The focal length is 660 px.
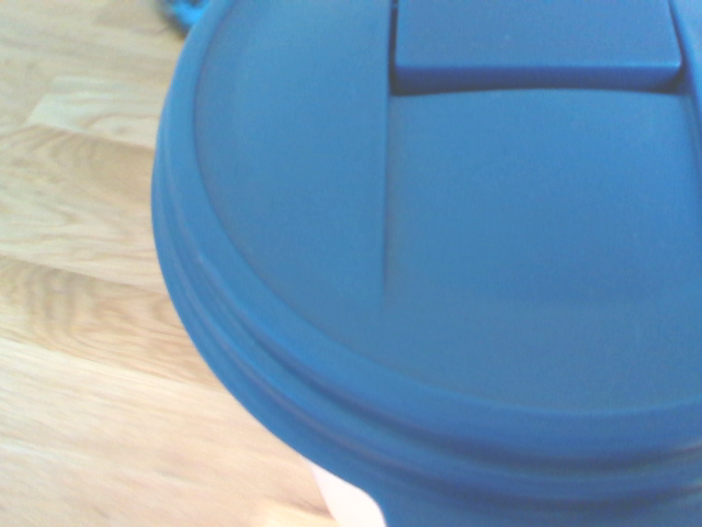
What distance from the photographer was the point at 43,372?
1.252 feet

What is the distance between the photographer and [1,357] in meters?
0.385

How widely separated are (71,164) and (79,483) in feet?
0.694

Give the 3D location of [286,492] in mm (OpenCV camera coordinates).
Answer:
(-35, 124, 352)

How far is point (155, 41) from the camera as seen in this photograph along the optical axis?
1.664 ft

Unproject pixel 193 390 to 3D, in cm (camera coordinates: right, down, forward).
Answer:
(-9.0, 7.5, 37.7)

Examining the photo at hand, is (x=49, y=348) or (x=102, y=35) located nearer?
(x=49, y=348)

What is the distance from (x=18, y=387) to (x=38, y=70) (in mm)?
242

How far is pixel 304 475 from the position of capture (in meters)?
0.356

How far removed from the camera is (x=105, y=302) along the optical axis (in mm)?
403

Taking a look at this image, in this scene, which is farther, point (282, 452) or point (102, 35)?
point (102, 35)

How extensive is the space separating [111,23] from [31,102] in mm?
91

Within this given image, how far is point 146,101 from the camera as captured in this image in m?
0.478

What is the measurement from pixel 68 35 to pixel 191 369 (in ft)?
0.955

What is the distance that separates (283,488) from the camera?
0.353 m

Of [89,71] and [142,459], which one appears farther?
[89,71]

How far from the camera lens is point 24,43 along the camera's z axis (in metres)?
0.504
